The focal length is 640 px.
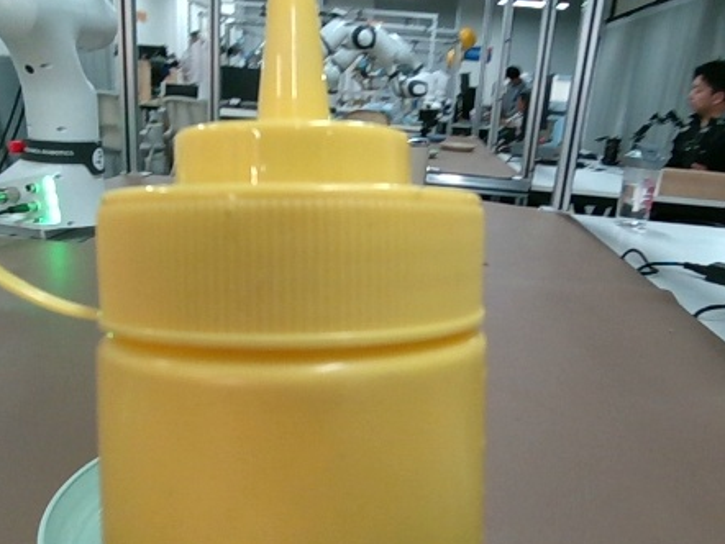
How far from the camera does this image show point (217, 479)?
78mm

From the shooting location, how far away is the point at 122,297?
0.278 ft

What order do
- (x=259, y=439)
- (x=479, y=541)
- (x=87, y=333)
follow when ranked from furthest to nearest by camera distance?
1. (x=87, y=333)
2. (x=479, y=541)
3. (x=259, y=439)

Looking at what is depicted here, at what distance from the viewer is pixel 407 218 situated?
83mm

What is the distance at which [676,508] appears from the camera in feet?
1.42

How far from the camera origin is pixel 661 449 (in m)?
0.51

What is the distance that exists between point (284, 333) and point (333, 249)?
0.01 metres

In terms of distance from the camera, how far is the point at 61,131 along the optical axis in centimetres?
103.4

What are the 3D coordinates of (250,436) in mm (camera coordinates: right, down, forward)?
(-14, 20, 77)

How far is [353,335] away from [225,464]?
0.02 metres

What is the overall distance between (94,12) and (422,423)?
1.13m

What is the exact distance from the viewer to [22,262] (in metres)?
0.87

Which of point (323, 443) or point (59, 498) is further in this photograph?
point (59, 498)

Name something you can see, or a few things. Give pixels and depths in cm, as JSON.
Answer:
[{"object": "mint-green plate", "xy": [68, 526], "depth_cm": 34.3}, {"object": "yellow squeeze bottle", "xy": [292, 405], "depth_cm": 7.7}]

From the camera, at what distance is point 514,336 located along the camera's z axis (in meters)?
0.74

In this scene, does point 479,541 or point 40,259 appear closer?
point 479,541

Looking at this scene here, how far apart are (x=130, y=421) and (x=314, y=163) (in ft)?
0.14

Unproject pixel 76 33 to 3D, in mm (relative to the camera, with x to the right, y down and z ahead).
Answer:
(-447, -372, 1007)
